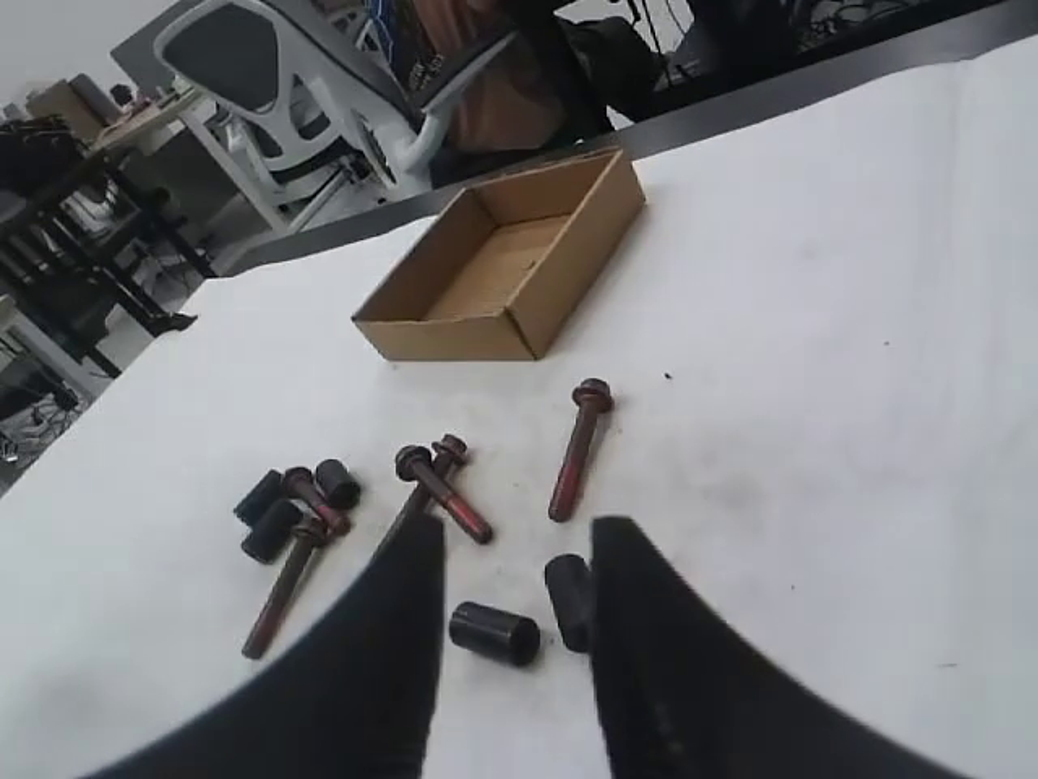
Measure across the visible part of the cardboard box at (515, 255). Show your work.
Physical size ≈ 18.5 cm
Edge pixels: (426, 360), (610, 146)
Size in pixels = √((610 - 426)² + (360 - 146)²) = 282 px
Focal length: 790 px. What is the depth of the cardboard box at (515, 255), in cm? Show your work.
Distance = focal length × physical size / size in pixels = 790 × 18.5 / 282 = 51.8 cm
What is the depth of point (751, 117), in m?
0.545
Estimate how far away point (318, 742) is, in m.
0.063
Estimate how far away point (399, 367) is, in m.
0.539
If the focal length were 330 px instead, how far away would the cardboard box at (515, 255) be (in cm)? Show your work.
Distance = focal length × physical size / size in pixels = 330 × 18.5 / 282 = 21.6 cm
